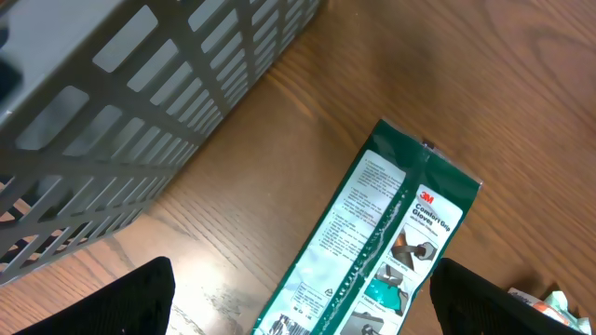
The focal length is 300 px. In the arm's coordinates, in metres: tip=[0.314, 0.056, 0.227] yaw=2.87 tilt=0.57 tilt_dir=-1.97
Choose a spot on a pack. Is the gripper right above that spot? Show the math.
Pack: at (357, 274)
Spot straight below the gripper: (281, 222)
Error right in the picture ≈ 0.080 m
Error up in the picture ≈ -0.053 m
Picture right, in the arm's axes = (cos(yaw), sin(yaw)) = (cos(2.87), sin(2.87)) = (-0.963, 0.268)
Picture up, in the arm's axes = (-sin(yaw), cos(yaw)) = (-0.268, -0.963)
Move = error right * picture right + error up * picture up = 0.080 * (-0.963, 0.268) + (-0.053) * (-0.268, -0.963) = (-0.063, 0.072) m
Goal = tip + move = (0.314, 0.056) + (-0.063, 0.072) = (0.251, 0.128) m
Distance to move = sqrt((-0.063)^2 + 0.072^2) = 0.096 m
Lined up (within 0.02 m)? 0.096 >= 0.02, so no
